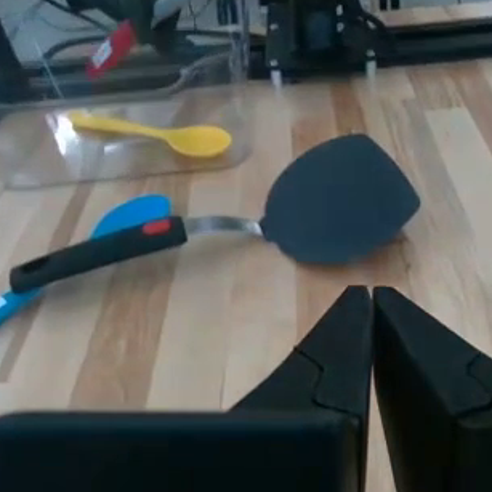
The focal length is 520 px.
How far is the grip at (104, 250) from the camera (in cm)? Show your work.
Real size ≈ 11.6 cm
Edges: (10, 280), (183, 227)
Size in pixels = √((183 − 10)² + (280 − 227)²) = 181 px
Distance = focal length × real size / size in pixels = 520 × 11.6 / 181 = 33.3 cm
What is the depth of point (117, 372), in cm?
31.2
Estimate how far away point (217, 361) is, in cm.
31.3
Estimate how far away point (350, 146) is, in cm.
42.3
